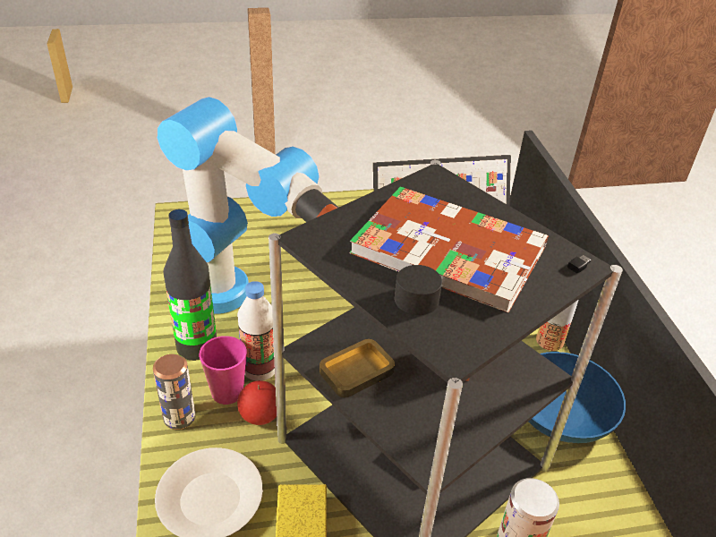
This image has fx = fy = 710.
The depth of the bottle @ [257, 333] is 47 inches.
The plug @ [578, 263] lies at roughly 34 inches from the camera.
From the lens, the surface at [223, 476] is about 44 inches away.
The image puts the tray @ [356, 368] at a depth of 40 inches.
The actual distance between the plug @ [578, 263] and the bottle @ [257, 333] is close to 22 inches.
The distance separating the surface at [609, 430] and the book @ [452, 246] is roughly 20 inches.
